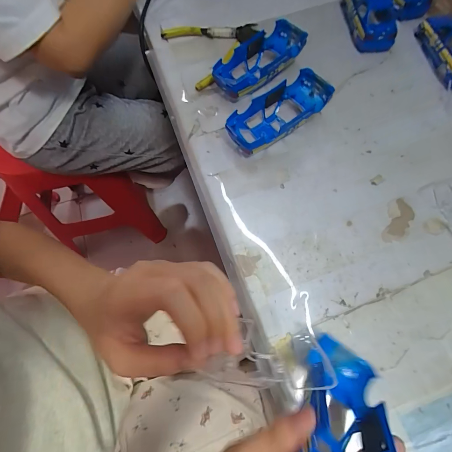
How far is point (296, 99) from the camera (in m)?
0.312
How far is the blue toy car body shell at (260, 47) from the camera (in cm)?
36.2
